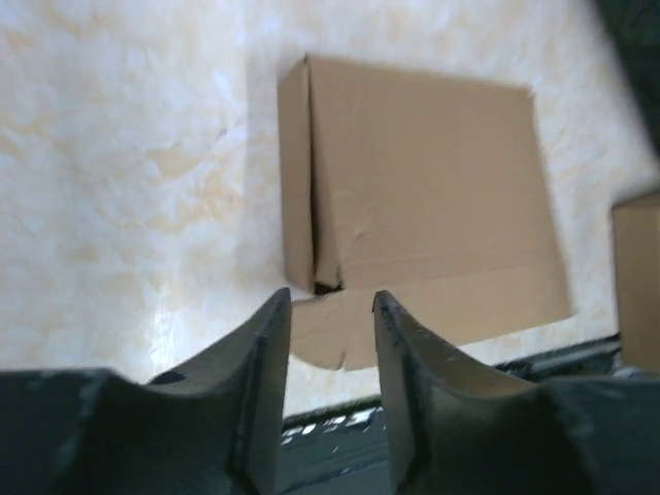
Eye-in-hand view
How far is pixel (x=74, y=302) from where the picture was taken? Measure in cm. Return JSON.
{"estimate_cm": 30.5}

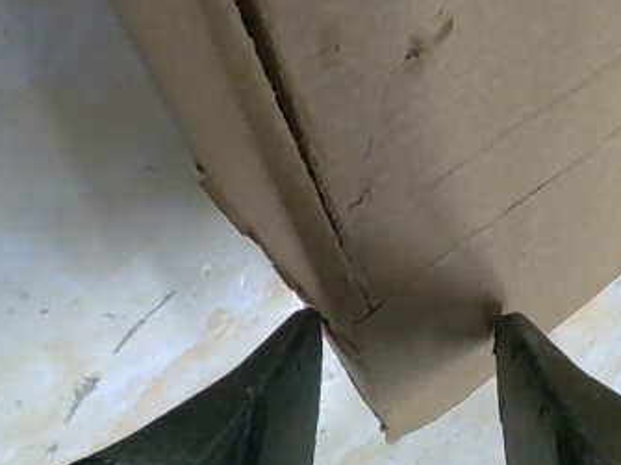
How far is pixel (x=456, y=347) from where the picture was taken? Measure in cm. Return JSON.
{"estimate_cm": 15.2}

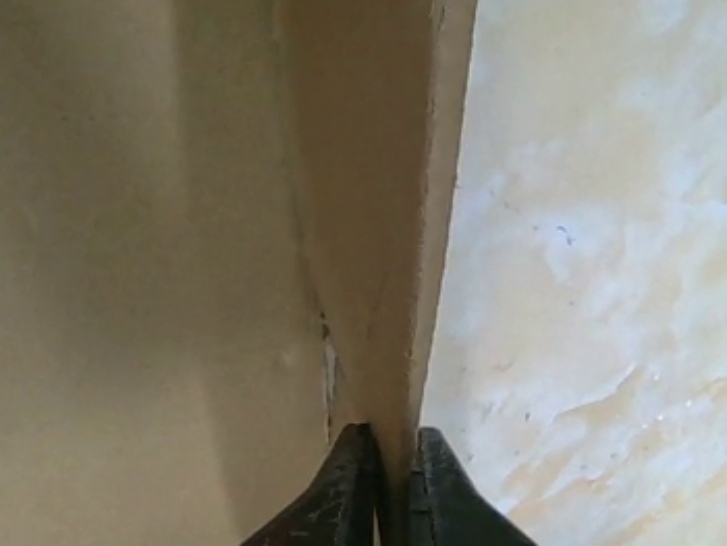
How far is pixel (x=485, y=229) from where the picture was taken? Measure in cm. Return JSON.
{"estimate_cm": 17.8}

